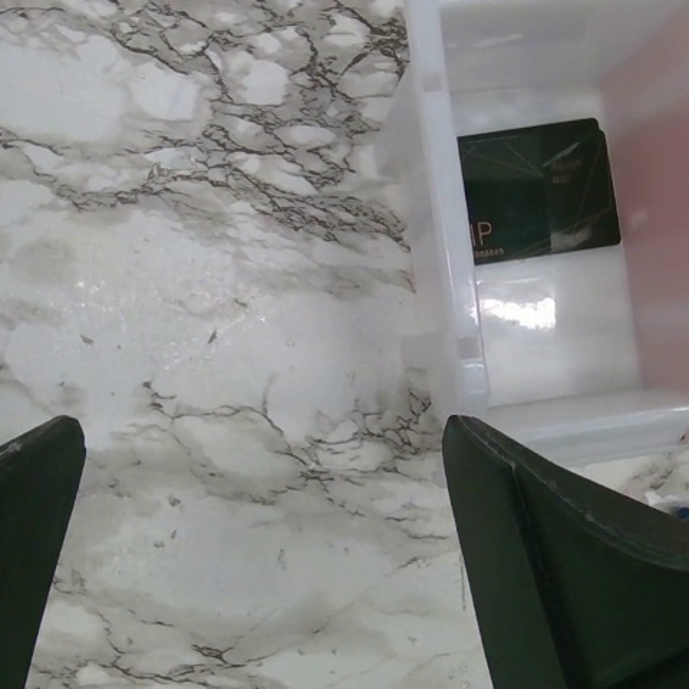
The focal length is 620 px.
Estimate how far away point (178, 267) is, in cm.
27.7
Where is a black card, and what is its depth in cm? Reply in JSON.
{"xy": [537, 168], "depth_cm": 28.2}
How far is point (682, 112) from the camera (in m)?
0.24
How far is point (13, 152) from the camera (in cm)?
27.4
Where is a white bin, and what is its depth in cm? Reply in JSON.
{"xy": [609, 350], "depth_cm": 28.4}
